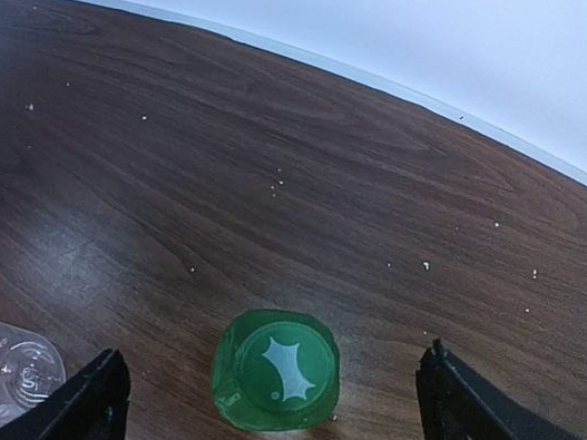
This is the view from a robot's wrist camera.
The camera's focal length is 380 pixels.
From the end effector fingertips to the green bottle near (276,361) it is 0.2 in.
